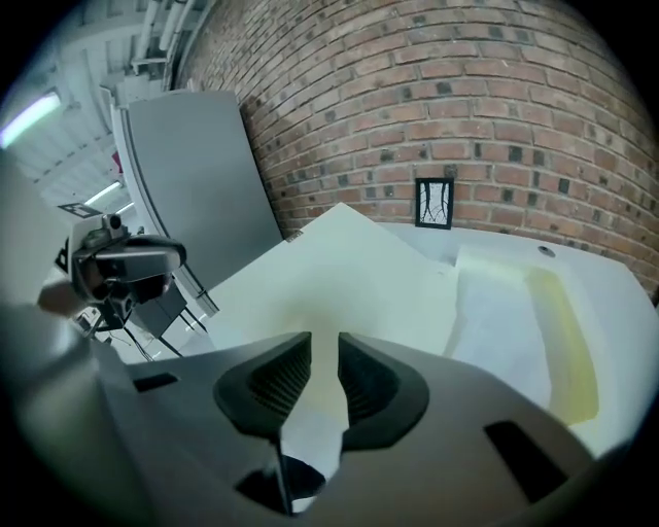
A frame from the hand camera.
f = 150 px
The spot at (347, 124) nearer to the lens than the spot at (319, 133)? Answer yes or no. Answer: yes
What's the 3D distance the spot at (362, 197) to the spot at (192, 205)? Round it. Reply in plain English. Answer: Measured point to point, the spot at (362, 197) and the spot at (192, 205) are 26 in apart.
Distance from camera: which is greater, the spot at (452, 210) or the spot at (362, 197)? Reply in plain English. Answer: Checking the spot at (452, 210) against the spot at (362, 197), the farther from the camera turns out to be the spot at (362, 197).
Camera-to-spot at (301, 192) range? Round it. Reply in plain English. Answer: The spot at (301, 192) appears at a camera distance of 28 in.
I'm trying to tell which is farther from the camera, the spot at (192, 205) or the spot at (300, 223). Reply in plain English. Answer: Measured from the camera, the farther of the spot at (192, 205) and the spot at (300, 223) is the spot at (300, 223).
